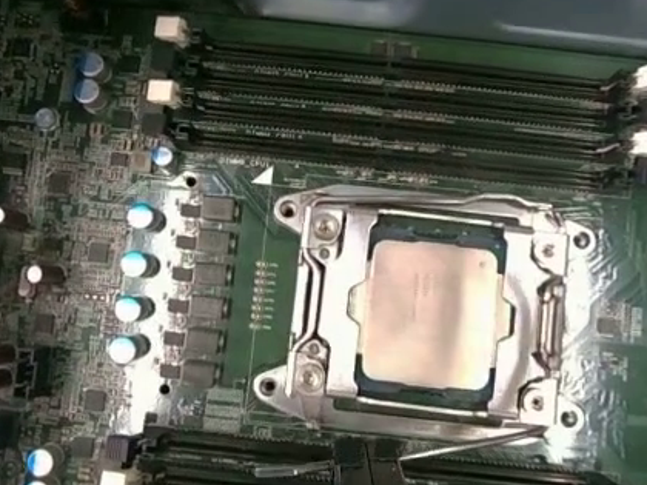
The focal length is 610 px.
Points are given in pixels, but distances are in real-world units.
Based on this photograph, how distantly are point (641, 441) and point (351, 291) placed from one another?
0.335 ft

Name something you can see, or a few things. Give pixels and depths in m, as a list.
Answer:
- thin metal lever [467,444]: 0.188 m
- cpu cover [325,301]: 0.188 m

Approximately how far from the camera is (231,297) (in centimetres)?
19.3

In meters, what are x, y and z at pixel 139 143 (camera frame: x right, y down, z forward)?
(-0.060, -0.032, 0.198)

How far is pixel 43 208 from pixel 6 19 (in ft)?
0.22

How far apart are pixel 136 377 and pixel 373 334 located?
2.97 inches

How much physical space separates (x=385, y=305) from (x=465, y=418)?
0.139ft

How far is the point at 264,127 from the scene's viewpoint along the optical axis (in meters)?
0.20

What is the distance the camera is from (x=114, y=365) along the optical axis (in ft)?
0.63

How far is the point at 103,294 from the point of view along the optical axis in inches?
7.63

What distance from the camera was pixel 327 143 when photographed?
0.20 m

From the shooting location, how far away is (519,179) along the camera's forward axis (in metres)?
0.20

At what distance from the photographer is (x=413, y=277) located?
18.6 centimetres

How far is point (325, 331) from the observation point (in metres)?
0.19

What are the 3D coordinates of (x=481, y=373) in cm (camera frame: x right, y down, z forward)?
(4.7, 3.9, 18.4)
